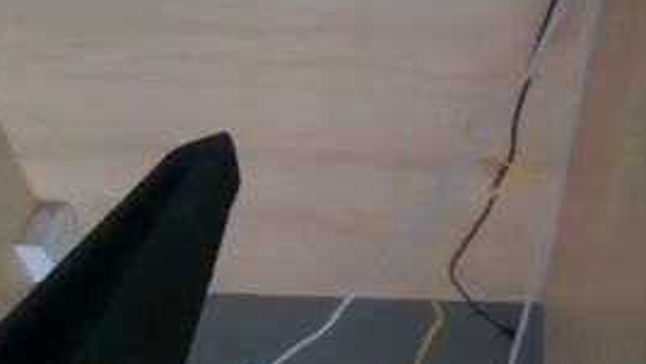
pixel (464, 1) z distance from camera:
850mm
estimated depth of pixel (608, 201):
744mm
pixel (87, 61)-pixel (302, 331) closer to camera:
pixel (87, 61)
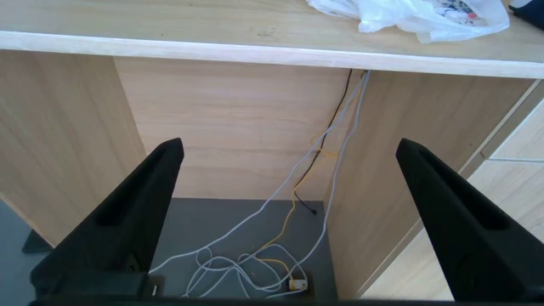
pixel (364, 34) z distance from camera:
305mm
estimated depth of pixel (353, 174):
903mm
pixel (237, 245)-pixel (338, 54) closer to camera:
pixel (338, 54)
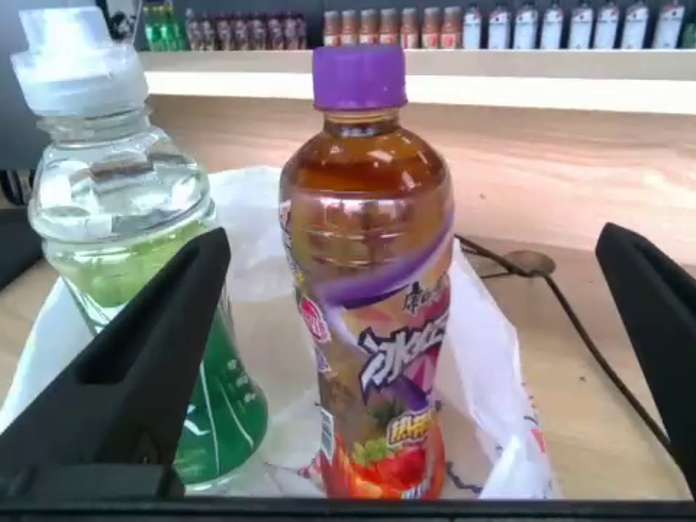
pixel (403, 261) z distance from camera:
149mm
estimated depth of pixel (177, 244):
190mm
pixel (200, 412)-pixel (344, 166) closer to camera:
pixel (344, 166)
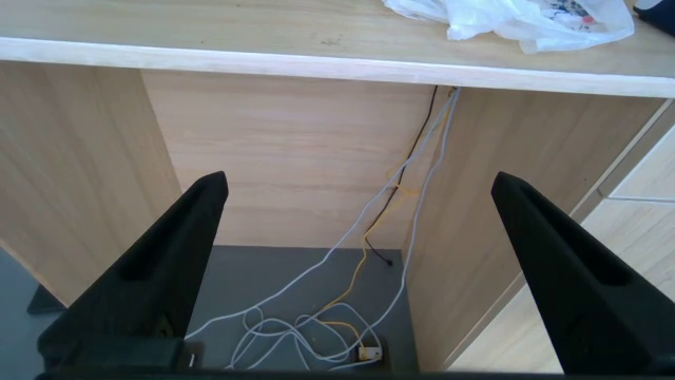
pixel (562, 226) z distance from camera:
100mm
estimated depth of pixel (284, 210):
1115mm
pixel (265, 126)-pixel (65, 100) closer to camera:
pixel (65, 100)
